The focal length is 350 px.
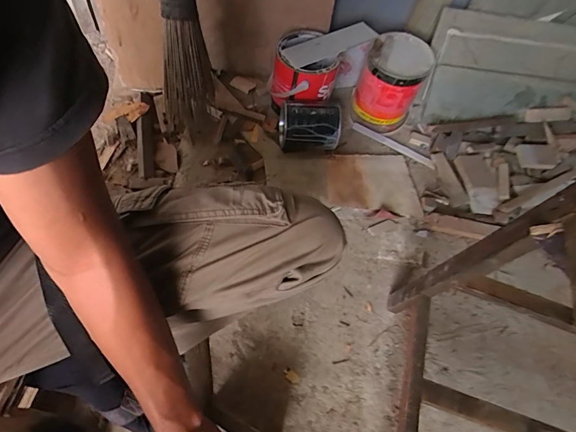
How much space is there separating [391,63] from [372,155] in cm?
22.2

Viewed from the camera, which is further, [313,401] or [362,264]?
[362,264]

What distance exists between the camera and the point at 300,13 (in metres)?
0.83

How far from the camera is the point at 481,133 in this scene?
94.0cm

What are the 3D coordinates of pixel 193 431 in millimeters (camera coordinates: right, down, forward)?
(-108, 242, 392)

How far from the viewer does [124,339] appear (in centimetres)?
31.4

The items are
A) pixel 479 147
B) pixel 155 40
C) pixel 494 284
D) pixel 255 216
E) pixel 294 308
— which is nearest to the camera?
pixel 255 216

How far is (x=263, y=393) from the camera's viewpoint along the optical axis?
0.59m

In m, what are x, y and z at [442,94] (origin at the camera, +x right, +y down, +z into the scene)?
(0.395, -0.313, 0.944)

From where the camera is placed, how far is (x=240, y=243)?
0.39 m

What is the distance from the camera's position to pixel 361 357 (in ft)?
2.13

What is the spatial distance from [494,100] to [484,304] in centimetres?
50.4

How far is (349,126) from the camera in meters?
0.91

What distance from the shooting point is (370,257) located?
749 millimetres

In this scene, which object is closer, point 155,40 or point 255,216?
point 255,216

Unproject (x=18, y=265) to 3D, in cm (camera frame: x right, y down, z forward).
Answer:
(-26.4, 4.9, 32.7)

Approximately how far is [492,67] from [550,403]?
732 mm

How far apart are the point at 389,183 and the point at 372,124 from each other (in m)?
0.19

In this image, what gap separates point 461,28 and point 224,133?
60.4cm

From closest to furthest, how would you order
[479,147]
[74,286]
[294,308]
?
1. [74,286]
2. [294,308]
3. [479,147]

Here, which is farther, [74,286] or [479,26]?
[479,26]

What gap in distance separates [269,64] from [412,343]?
71.1cm

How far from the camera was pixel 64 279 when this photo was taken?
0.925ft
